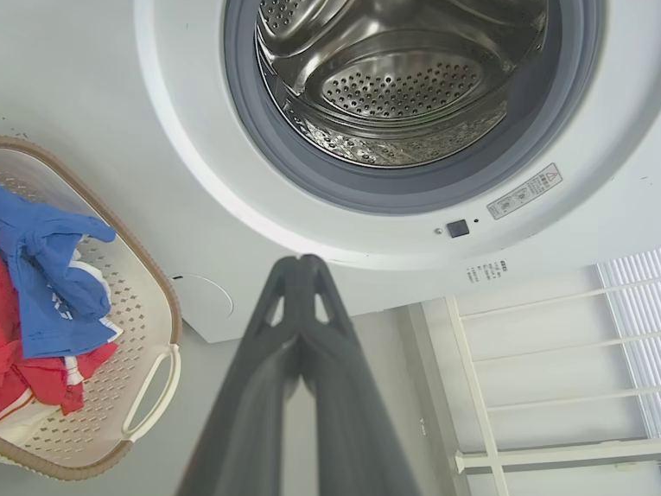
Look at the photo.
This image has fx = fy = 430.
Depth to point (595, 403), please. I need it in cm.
176.5cm

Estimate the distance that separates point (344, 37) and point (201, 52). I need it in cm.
40.8cm

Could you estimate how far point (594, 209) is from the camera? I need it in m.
0.454m

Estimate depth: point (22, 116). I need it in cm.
45.7cm

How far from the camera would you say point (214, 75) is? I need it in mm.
422mm

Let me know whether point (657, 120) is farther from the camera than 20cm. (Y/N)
Y

